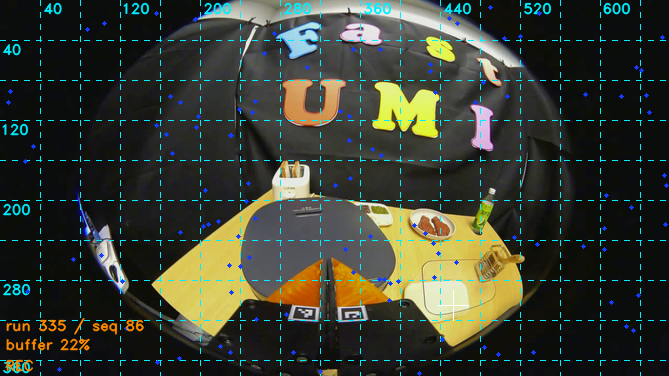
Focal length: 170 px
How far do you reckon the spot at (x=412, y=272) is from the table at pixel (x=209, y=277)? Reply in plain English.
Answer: The estimated distance from the table at pixel (x=209, y=277) to the spot at (x=412, y=272) is 501 mm.
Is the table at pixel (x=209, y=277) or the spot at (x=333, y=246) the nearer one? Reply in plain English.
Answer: Of the table at pixel (x=209, y=277) and the spot at (x=333, y=246), nearest the camera position is the spot at (x=333, y=246).
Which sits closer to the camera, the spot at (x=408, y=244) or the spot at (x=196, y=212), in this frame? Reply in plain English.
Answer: Measured from the camera, the closer of the spot at (x=408, y=244) and the spot at (x=196, y=212) is the spot at (x=408, y=244).
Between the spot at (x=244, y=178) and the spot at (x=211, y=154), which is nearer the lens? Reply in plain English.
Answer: Between the spot at (x=244, y=178) and the spot at (x=211, y=154), the nearer to the camera turns out to be the spot at (x=211, y=154).
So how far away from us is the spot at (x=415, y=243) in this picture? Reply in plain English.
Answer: As far as I can tell, the spot at (x=415, y=243) is 451 mm from the camera.
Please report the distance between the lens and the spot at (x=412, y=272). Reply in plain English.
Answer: Measured from the camera, the spot at (x=412, y=272) is 340 mm away.
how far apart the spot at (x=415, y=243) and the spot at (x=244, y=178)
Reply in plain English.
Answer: Measured point to point, the spot at (x=415, y=243) and the spot at (x=244, y=178) are 907 mm apart.
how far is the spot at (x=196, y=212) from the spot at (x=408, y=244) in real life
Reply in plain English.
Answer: The direct distance between the spot at (x=408, y=244) and the spot at (x=196, y=212) works out to 956 mm.
